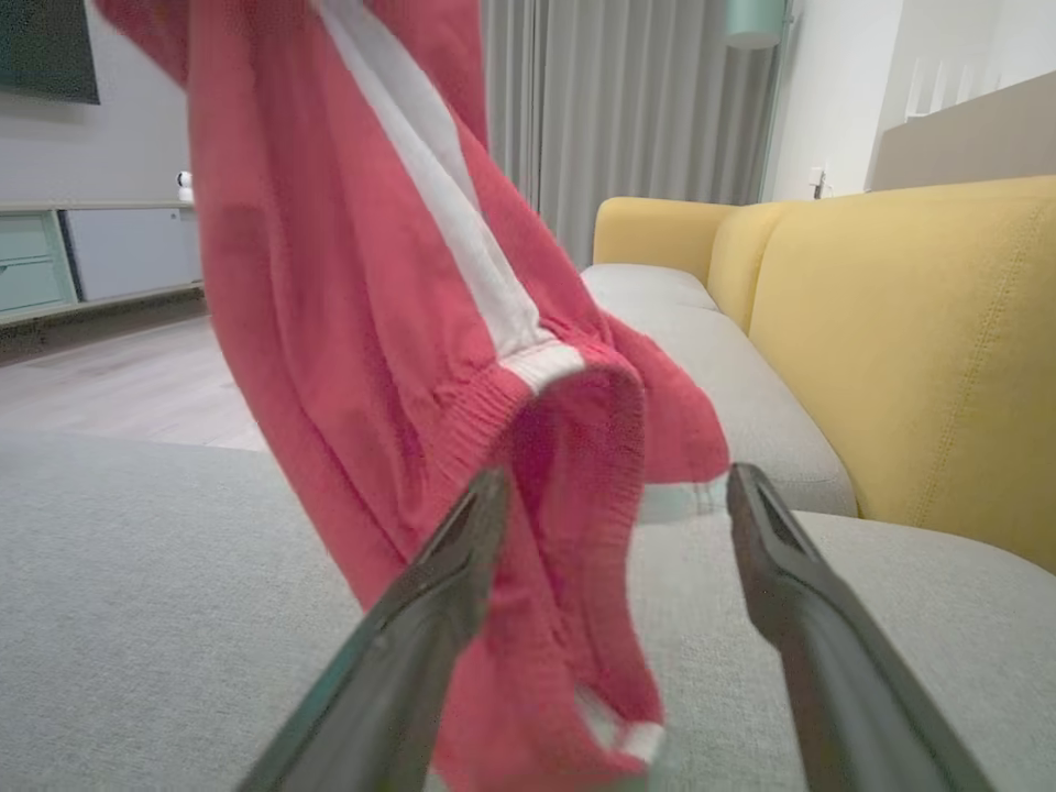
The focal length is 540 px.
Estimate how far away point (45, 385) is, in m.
1.573
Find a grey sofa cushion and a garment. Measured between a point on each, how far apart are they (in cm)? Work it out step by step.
Grey sofa cushion: pixel (778, 441), depth: about 67.5 cm
Garment: pixel (430, 359), depth: about 14.6 cm
Gap across the image: about 25.9 cm
Depth gap = 67.5 - 14.6 = 52.9 cm
Distance = sqrt(gap across the image^2 + depth gap^2) = sqrt(25.9^2 + 52.9^2) = 58.9 cm
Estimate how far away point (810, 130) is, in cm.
237.4
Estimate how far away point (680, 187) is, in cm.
349.2
